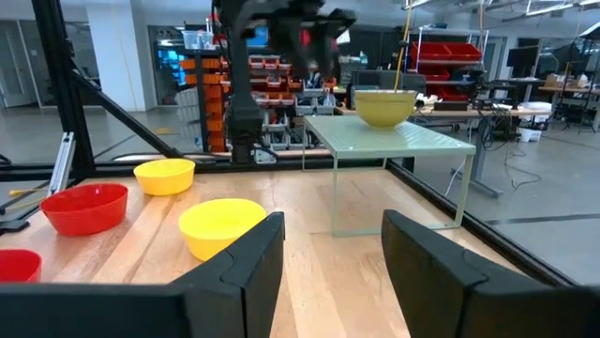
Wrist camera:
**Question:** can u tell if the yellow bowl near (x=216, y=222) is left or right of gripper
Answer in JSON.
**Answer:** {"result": "left"}

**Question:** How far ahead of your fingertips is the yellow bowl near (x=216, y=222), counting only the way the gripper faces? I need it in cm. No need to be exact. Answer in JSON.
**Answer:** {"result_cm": 32}

